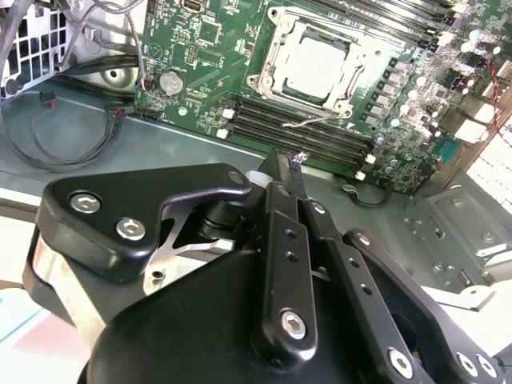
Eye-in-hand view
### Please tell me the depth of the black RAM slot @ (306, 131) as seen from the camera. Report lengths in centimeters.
30 centimeters

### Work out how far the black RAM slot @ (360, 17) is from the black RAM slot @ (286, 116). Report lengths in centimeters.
10 centimeters

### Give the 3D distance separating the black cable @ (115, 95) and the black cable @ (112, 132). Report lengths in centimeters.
8 centimeters

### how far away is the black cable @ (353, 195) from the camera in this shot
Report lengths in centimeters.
31 centimeters

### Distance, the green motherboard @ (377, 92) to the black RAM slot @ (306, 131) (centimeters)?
7 centimeters

